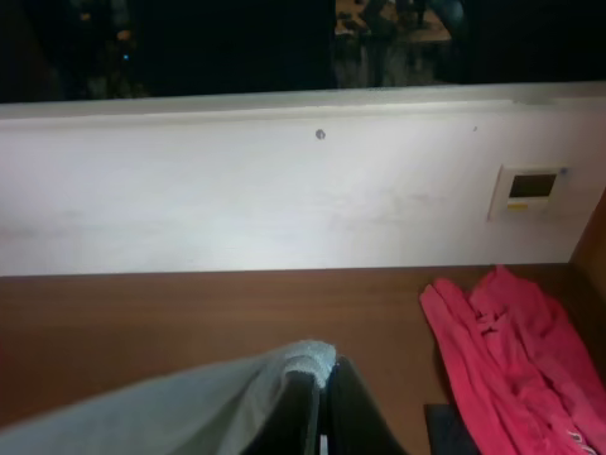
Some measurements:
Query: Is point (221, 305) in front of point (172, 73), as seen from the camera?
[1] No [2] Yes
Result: [1] No
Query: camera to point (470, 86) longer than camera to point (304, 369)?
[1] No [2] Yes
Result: [2] Yes
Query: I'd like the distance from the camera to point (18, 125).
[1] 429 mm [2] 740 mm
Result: [2] 740 mm
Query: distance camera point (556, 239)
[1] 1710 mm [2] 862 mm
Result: [2] 862 mm
